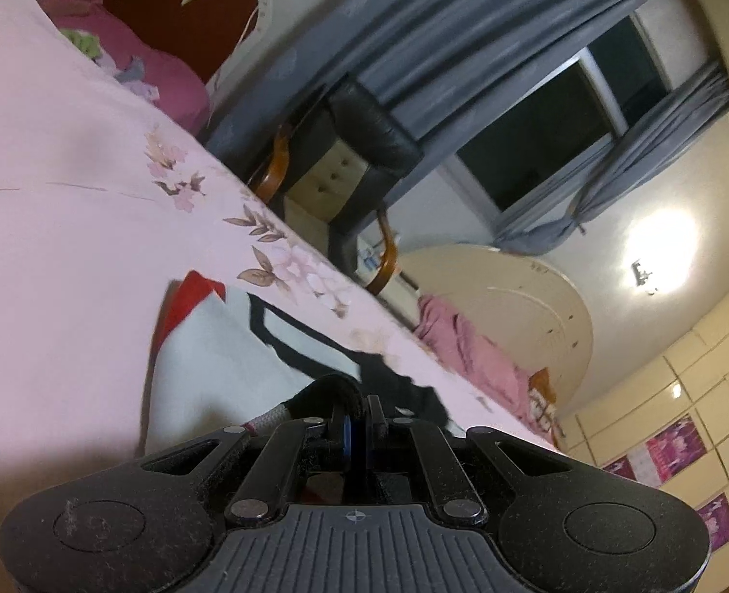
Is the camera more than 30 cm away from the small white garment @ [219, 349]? No.
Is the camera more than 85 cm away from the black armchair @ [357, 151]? Yes.
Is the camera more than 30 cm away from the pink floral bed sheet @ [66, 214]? No.
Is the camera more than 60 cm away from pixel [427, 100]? Yes.
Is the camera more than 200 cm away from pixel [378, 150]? No.
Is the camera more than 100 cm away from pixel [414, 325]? Yes.
